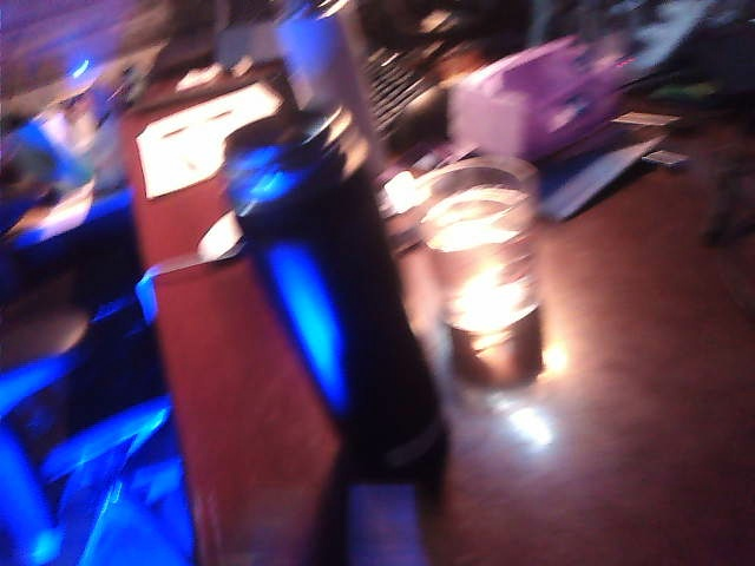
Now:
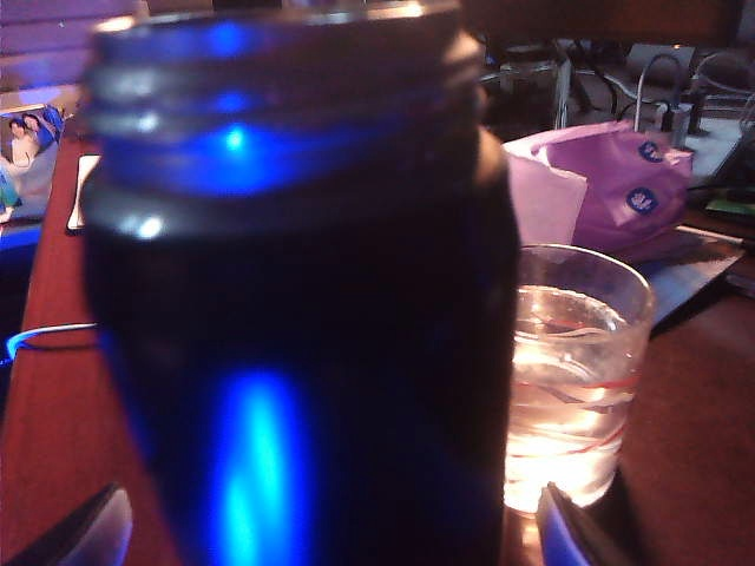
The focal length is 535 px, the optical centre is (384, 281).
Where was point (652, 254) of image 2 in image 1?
[591, 146]
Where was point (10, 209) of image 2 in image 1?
[89, 183]
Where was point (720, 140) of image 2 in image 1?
[675, 26]
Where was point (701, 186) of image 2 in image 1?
[648, 76]
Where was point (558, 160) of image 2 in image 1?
[510, 84]
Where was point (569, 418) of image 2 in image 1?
[488, 267]
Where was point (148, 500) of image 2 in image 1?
[258, 355]
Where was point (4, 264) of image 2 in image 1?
[95, 231]
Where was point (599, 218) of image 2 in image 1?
[543, 125]
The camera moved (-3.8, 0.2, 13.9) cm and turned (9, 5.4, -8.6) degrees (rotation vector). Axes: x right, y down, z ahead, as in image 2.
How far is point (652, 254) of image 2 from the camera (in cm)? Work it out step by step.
Same point in image 1: (591, 146)
Lens distortion: small
Without the rotation = (591, 146) rotated by (-9, -5.4, 8.6) degrees = (542, 262)
Parallax in x = 542 - 652 = -110 px
Pixels from centre = 542 - 384 = 158 px
Depth = (focal length · move right - pixels from centre · move ahead) / parallax = (535 · (-3.8) - 158 · 13.9) / (-110) = (-2033 - 2196.2) / (-110) = -4229.2 / (-110) = 38.4 cm
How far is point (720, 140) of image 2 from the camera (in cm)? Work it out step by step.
Same point in image 1: (675, 26)
Lens distortion: small
Without the rotation = (675, 26) rotated by (-9, -5.4, 8.6) degrees = (625, 169)
Parallax in x = 625 - 720 = -95 px
Pixels from centre = 625 - 384 = 241 px
Depth = (focal length · move right - pixels from centre · move ahead) / parallax = (535 · (-3.8) - 241 · 13.9) / (-95) = (-2033 - 3349.9) / (-95) = -5382.9 / (-95) = 56.7 cm
